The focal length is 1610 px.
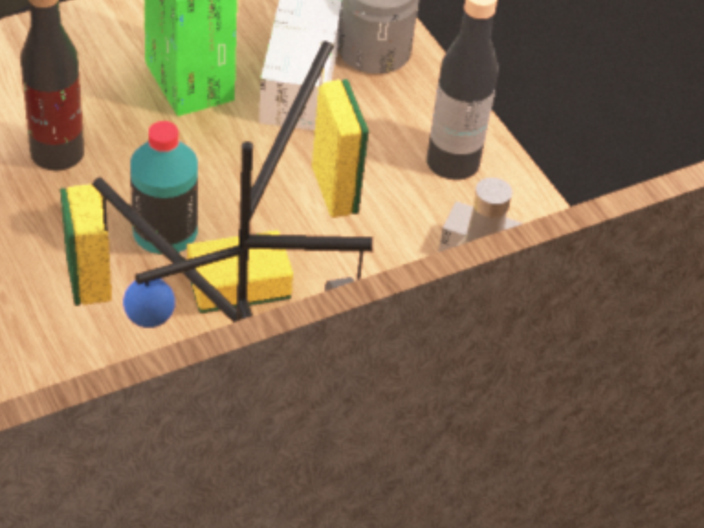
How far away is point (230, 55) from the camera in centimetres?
178.0

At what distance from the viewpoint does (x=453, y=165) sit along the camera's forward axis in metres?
1.759

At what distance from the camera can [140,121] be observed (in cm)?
180.1

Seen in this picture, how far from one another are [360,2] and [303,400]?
0.819 metres

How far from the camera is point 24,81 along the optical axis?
65.39 inches

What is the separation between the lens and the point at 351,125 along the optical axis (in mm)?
1282

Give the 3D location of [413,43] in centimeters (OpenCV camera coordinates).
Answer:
(7.2, -26.1, 192.3)

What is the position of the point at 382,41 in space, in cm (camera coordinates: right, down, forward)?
(3.4, -25.2, 183.8)

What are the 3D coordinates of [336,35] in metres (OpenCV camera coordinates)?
(-0.018, -0.259, 1.842)

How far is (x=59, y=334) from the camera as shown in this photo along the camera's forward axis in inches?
62.64

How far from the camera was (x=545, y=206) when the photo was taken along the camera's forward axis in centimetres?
175.9

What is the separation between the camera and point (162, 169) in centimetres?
159.4

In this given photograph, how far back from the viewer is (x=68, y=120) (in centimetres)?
169.4
